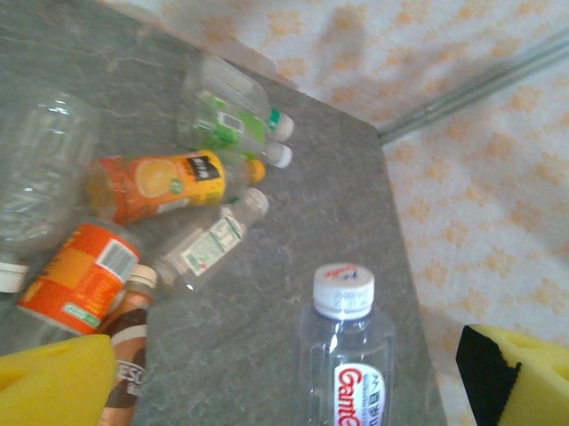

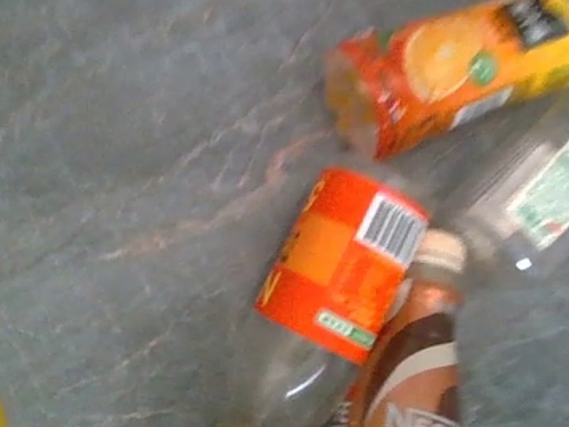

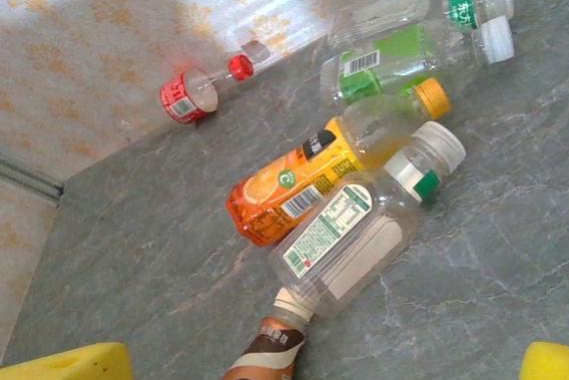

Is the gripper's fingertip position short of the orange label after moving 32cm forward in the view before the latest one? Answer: No
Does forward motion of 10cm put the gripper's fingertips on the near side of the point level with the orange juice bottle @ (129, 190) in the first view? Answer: Yes
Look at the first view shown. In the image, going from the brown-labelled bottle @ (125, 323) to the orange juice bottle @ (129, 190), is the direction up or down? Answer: Up
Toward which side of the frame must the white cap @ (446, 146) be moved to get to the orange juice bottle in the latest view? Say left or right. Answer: Left
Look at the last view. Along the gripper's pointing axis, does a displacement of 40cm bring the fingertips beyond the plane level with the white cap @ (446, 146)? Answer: Yes
